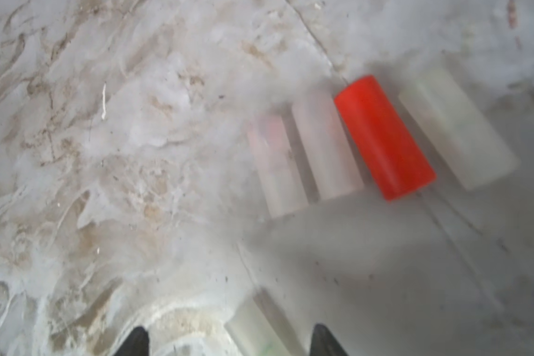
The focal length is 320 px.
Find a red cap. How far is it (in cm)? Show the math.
Position in the image: (402, 172)
Edge pixels: (348, 86), (414, 191)
Span in pixels = sqrt((414 - 348)**2 + (191 - 86)**2) = 124 px
Physical span ~ 3.8 cm
Depth = focal length * physical span / span in pixels = 320 * 3.8 / 124 = 9.8 cm
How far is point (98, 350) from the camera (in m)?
0.169
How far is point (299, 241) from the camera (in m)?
0.125
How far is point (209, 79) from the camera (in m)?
0.147
